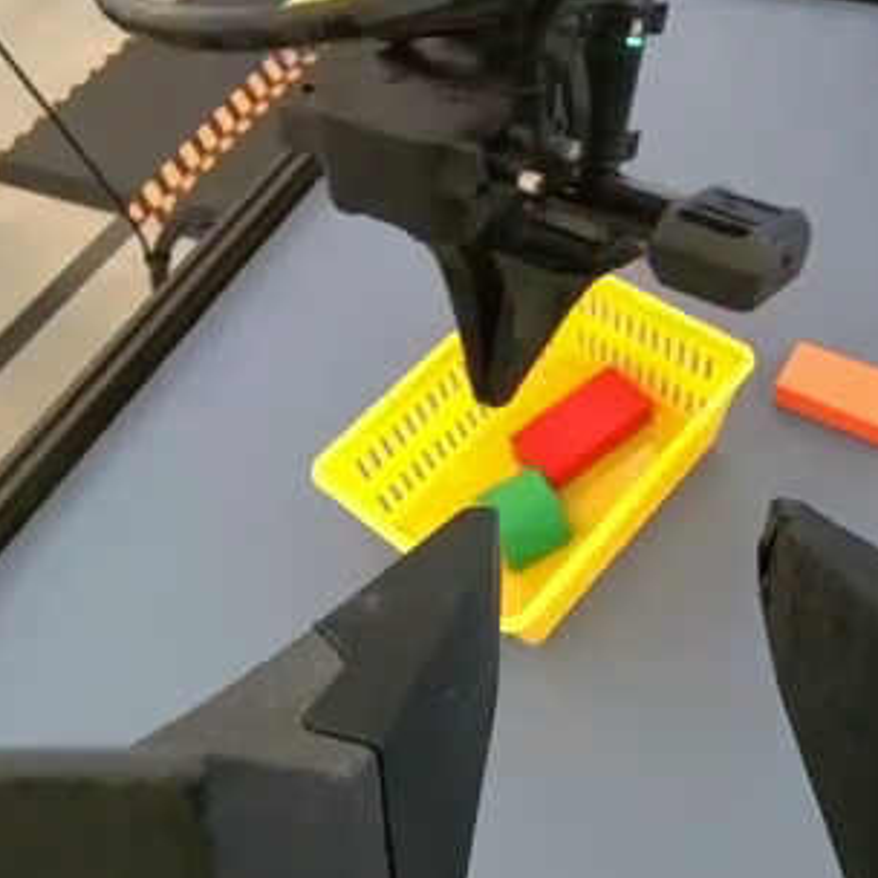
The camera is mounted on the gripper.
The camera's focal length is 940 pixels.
[request] If I crop a thin strip at a time from the left side, which of the red block at x=599, y=414 or the salmon-orange block at x=844, y=391 stays in the picture longer?
[reply] The salmon-orange block
[request] If the camera pans left, does the red block at x=599, y=414 leave the frame later or earlier than whatever is at the centre right now?
[reply] Earlier
